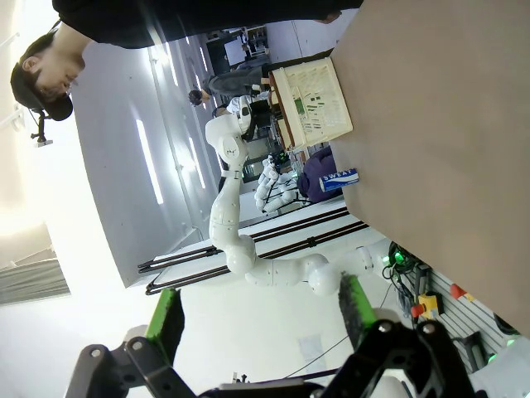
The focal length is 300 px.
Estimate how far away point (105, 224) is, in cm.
233.8
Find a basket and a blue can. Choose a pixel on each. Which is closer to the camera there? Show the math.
Basket: pixel (308, 89), depth: about 88.5 cm
Blue can: pixel (346, 177), depth: about 100.2 cm
Comparison: 88.5 < 100.2
Closer: basket
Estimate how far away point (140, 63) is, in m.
3.75
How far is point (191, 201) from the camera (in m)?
4.44
